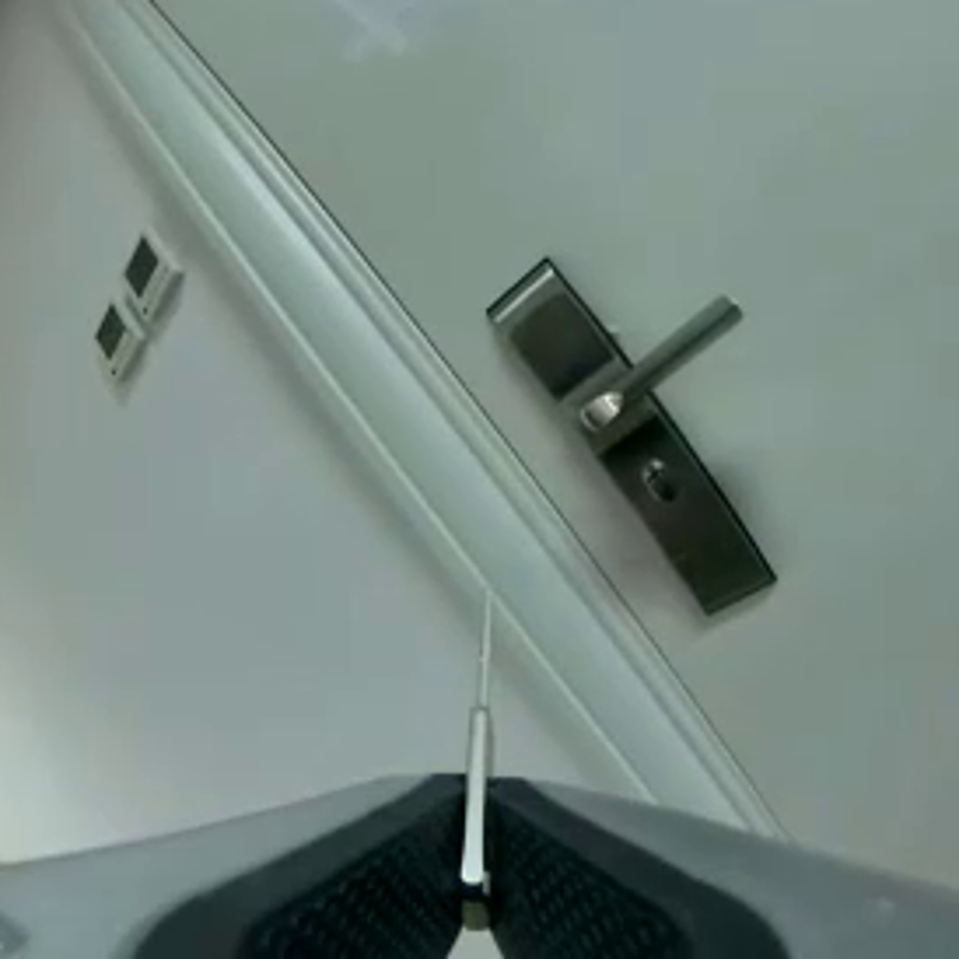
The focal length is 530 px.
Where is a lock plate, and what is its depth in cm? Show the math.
Location: (544, 320)
Endpoints: (600, 465), (667, 415)
Size in pixels = √((667 − 600)² + (465 − 415)²) = 84 px
True size ≈ 6.8 cm
Depth = focal length × true size ÷ size in pixels = 530 × 6.8 ÷ 84 = 42.9 cm
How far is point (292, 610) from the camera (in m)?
0.621
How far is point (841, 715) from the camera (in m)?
0.425
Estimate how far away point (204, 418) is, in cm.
58.3
